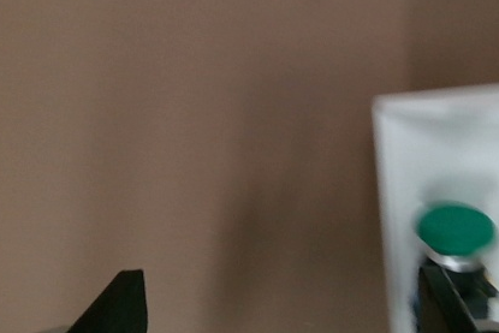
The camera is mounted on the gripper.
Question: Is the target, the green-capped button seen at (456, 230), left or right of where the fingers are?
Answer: right

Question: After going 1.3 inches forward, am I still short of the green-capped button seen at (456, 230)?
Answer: yes

